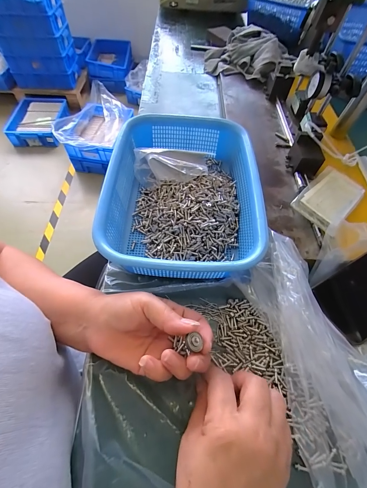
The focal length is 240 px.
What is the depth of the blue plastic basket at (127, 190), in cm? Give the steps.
Opposite edges: (92, 223), (267, 223)
True span ≈ 26.2 cm
Apparent span = 267 − 92 = 175 px
Depth = focal length × true span / apparent span = 240 × 26.2 / 175 = 35.9 cm
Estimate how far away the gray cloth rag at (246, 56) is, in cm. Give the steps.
Opposite edges: (205, 52), (287, 52)
True span ≈ 21.5 cm
Apparent span = 287 − 205 = 82 px
Depth = focal length × true span / apparent span = 240 × 21.5 / 82 = 62.9 cm
